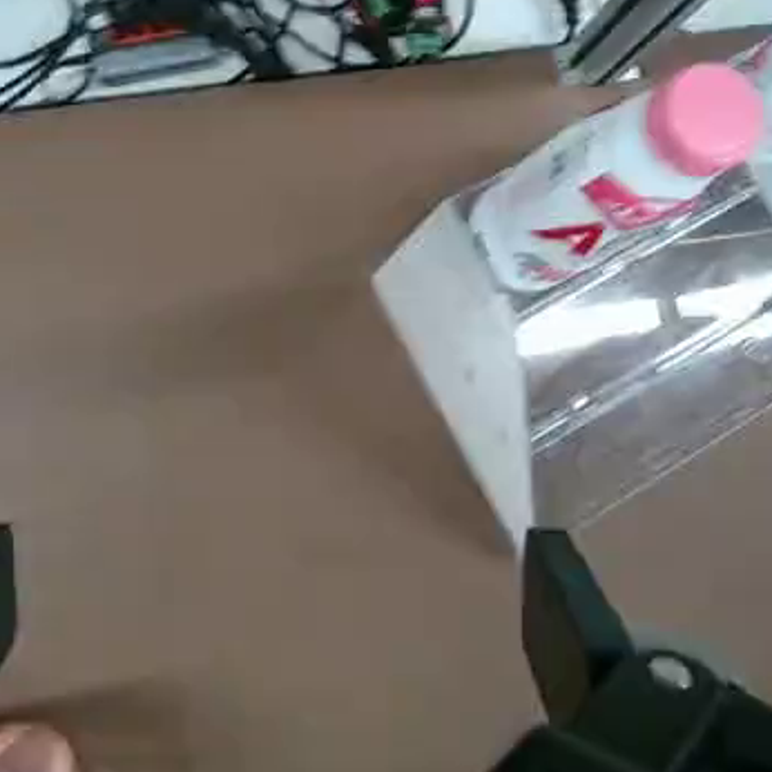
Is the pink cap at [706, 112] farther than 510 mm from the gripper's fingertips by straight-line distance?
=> No.
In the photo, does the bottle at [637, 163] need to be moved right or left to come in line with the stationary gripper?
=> left
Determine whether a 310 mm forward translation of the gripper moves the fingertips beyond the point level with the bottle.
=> Yes.
